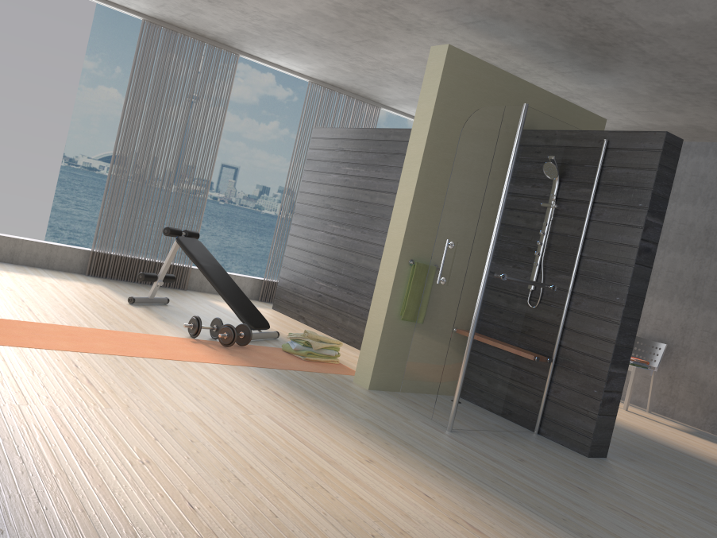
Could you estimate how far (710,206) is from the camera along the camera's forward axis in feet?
22.5

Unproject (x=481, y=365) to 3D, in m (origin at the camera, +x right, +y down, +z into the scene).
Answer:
(0.77, 0.60, 4.42)

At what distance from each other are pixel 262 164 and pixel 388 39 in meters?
31.4

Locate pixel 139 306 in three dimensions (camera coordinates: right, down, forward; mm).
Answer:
(-1948, 331, 6323)

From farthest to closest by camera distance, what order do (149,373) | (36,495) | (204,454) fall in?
(149,373) > (204,454) > (36,495)

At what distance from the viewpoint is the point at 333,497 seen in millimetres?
2884

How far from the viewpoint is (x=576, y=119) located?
5.78 meters

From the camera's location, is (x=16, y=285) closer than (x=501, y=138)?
No

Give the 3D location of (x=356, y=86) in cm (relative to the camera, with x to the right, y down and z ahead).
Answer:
(-2, -216, 829)

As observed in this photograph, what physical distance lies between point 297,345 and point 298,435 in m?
2.00

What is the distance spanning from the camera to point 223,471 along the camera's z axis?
2893 millimetres

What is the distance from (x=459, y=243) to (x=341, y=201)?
2.97 metres

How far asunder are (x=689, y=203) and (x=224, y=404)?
5369 millimetres

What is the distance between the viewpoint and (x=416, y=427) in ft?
14.0

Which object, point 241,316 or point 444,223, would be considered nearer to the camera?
point 444,223

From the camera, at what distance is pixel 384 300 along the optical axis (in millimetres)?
5050

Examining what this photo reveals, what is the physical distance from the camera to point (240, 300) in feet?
20.1

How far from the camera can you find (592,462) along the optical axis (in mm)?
4409

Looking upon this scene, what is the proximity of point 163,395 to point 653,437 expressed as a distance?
13.1 feet

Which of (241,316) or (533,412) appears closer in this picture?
(533,412)

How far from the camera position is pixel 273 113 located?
36.7m

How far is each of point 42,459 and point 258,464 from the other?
863 mm

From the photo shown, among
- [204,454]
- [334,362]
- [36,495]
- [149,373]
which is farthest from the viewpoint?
[334,362]
